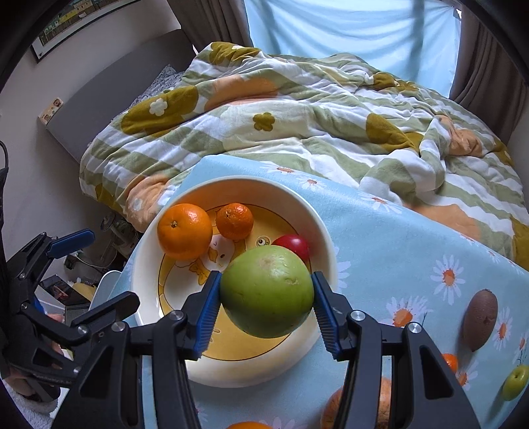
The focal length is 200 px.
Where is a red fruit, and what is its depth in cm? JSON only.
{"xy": [291, 242], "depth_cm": 17.0}
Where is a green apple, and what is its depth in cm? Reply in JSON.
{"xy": [267, 289], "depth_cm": 9.0}
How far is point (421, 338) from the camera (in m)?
0.054
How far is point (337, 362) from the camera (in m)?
0.142
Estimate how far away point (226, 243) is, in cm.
20.8
